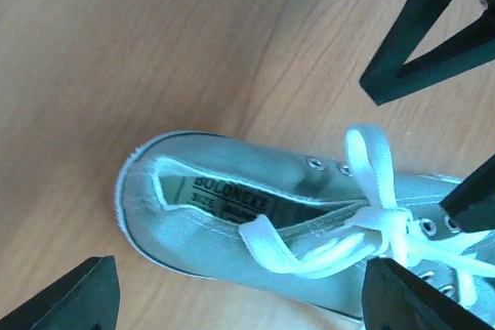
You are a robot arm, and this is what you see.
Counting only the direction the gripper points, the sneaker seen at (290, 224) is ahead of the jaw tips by 6.7 cm.
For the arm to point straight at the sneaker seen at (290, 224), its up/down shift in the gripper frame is 3.4 cm down.
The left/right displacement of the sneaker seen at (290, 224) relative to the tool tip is 2.1 cm to the right.
